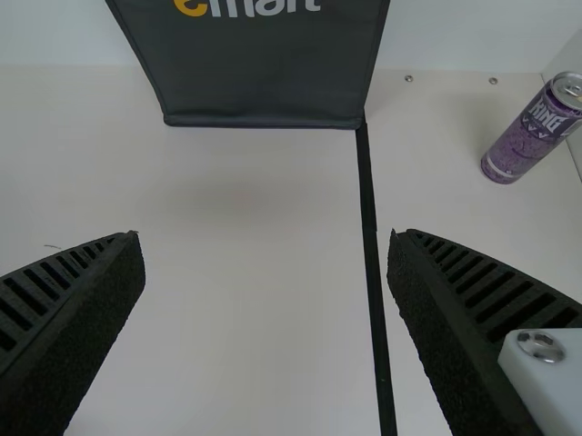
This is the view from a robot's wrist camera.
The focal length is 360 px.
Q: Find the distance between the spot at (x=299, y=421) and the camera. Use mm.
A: ~374 millimeters
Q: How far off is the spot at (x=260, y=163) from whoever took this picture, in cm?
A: ~51.2 centimeters
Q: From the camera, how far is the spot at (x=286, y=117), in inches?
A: ~20.9 inches
